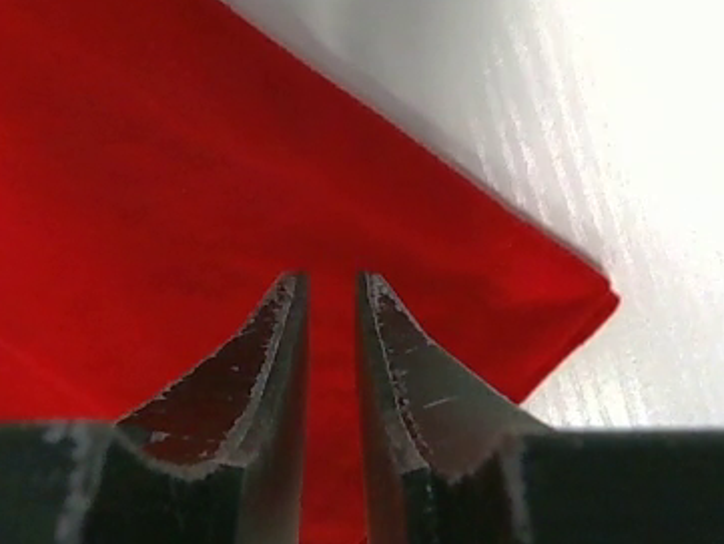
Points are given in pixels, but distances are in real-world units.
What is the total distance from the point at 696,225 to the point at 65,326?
0.167 m

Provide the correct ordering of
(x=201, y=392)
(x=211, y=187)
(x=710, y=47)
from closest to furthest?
(x=201, y=392) < (x=710, y=47) < (x=211, y=187)

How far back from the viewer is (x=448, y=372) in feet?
0.318

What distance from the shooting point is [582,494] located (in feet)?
0.111

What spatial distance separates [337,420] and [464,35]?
4.30 inches

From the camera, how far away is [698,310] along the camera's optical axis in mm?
181

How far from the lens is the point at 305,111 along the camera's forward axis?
0.174 metres

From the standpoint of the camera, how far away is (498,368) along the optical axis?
0.648 ft

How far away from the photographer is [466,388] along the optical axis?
92 millimetres

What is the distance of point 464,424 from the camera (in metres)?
0.079

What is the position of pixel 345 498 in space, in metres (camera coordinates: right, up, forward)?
(-0.005, -0.064, 0.231)

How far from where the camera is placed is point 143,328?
217 millimetres

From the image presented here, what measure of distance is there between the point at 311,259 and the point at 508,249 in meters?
0.048

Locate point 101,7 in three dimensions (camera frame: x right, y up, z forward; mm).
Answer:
(-61, 61, 174)

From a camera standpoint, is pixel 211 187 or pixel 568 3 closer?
pixel 568 3

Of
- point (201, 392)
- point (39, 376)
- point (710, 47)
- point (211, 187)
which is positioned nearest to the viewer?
point (201, 392)

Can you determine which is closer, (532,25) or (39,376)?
(532,25)

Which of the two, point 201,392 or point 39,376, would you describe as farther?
point 39,376

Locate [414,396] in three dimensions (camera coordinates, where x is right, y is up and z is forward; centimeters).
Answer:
(0.6, -1.4, 8.9)

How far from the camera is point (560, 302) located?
0.609 ft

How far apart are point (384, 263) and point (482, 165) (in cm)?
3.5

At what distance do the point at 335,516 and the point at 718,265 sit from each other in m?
0.128

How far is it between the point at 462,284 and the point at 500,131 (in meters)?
0.039
